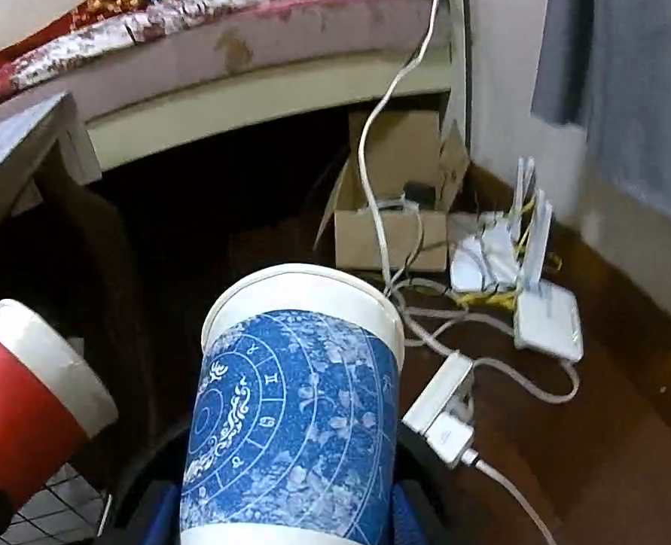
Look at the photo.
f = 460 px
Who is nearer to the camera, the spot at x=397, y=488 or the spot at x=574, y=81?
the spot at x=397, y=488
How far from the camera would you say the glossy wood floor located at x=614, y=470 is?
48.0 cm
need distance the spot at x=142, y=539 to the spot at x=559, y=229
87.7 cm
